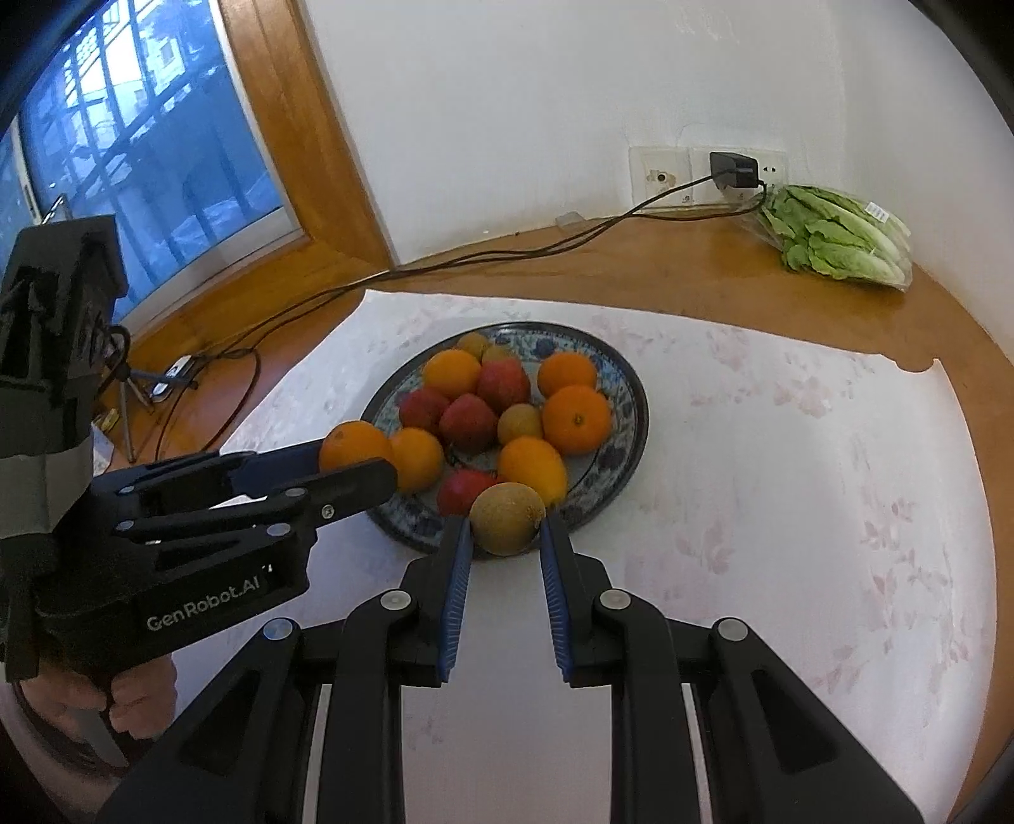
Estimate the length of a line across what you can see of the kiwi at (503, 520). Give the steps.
Real size ≈ 2.4 cm
Opposite edges: (488, 551), (522, 484)
Size in the image = √((522 − 488)² + (551 − 484)²) = 75 px
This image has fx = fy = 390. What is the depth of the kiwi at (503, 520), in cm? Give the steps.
Distance from the camera = focal length × real size ÷ size in the image = 390 × 2.4 ÷ 75 = 12.5 cm
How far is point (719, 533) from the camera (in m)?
0.165
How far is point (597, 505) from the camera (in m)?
0.172
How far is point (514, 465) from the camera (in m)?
0.181
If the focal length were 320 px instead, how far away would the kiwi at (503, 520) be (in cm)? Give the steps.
Distance from the camera = focal length × real size ÷ size in the image = 320 × 2.4 ÷ 75 = 10.2 cm
